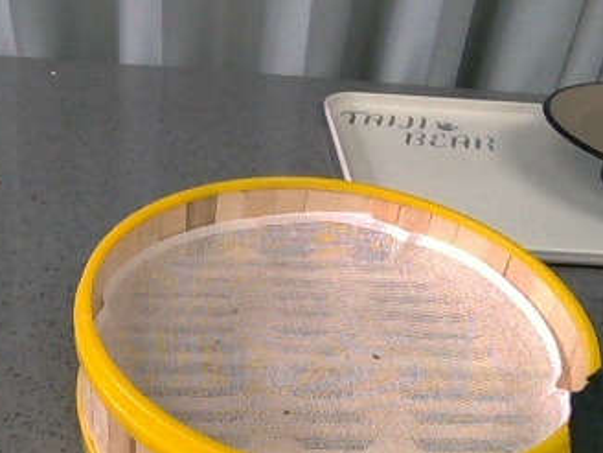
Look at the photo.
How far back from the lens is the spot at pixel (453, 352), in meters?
I'd estimate 0.360m.
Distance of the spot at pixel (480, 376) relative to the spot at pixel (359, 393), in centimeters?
Best guess: 5.8cm.
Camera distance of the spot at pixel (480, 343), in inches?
It's about 14.4in away.
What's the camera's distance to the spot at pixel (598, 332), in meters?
The spot at pixel (598, 332) sits about 0.442m away.
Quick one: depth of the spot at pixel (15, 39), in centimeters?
Close to 72.8cm.
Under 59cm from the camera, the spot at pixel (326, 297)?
yes
